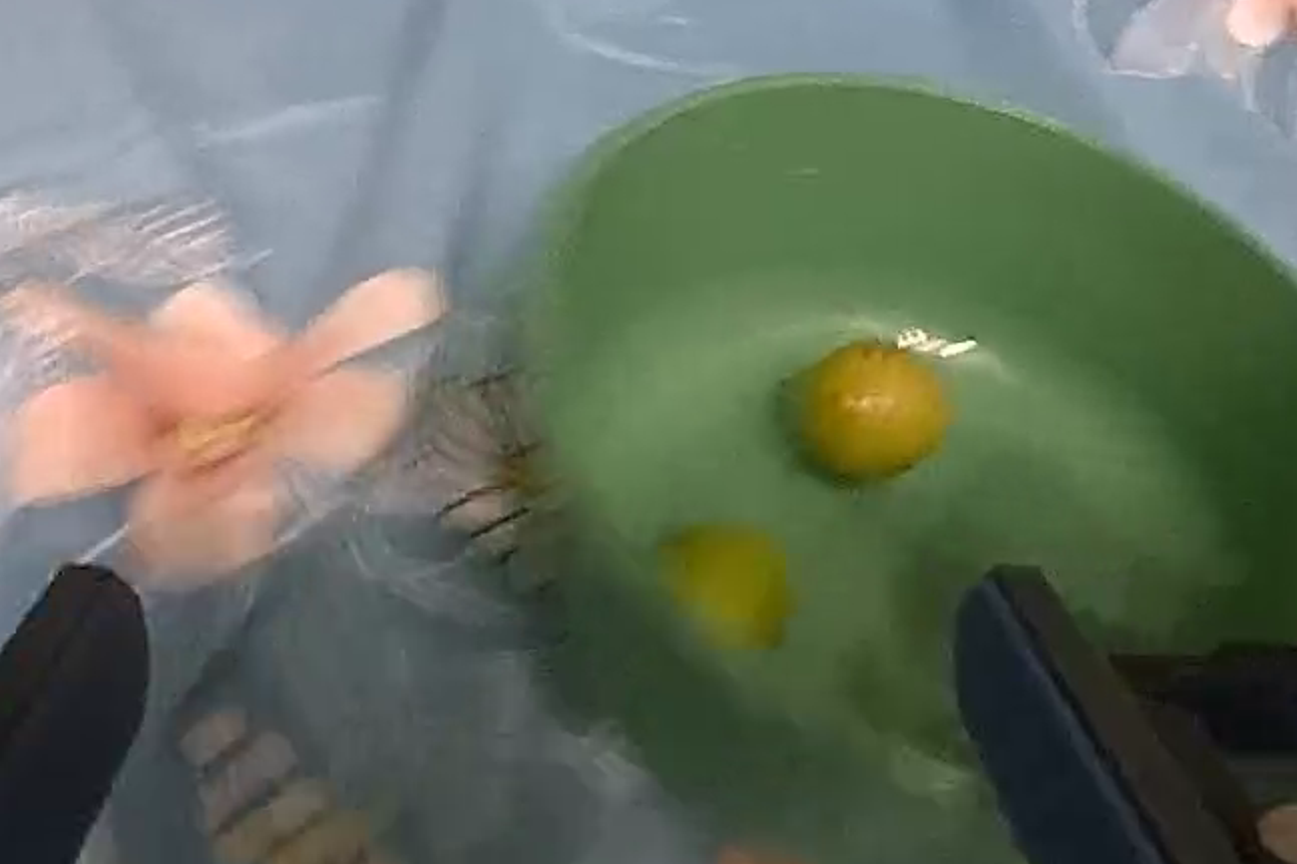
<question>Suppose the image were accidentally flipped top-to-bottom. On which side of centre would the small tan round fruit @ 867,409 then be, right or left?</question>
<answer>right</answer>
<question>After the wrist spins the camera 180 degrees about its viewing axis, where does the small tan round fruit @ 867,409 appear, left or right?</question>
<answer>left</answer>
